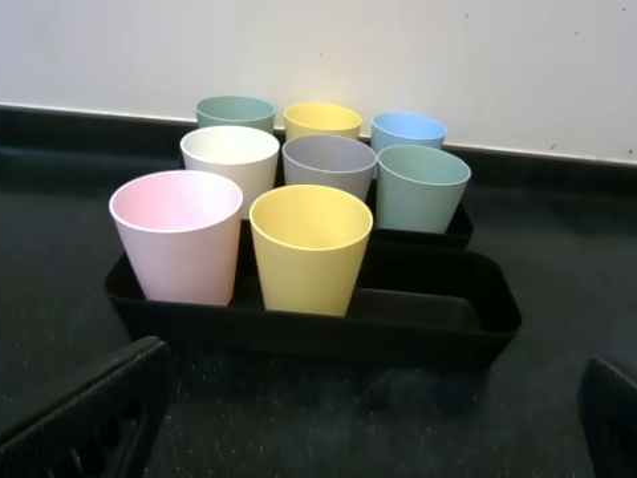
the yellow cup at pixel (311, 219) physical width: 6.3 cm
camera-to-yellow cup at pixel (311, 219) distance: 29.5 cm
